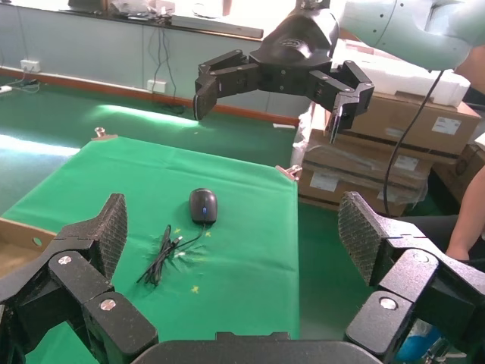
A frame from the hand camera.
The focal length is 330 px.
Could you estimate how far the black mouse at (203,204) is from the camera?
About 0.68 meters
If you measured straight from the spot at (332,198) to the black mouse at (203,204) with a ruler, what would you get?
About 1.49 meters
Let me know the depth of the spot at (145,79).
About 3.10 meters
Is distance camera to the spot at (259,152) smaller than 6 meters? True or false?
True
Give me the depth of the spot at (211,74).
About 0.29 meters
The spot at (332,198) is how far from the camera?
About 2.03 meters
For my depth test, please say which of the spot at (129,127) and the spot at (221,90) is the farther object.
The spot at (129,127)
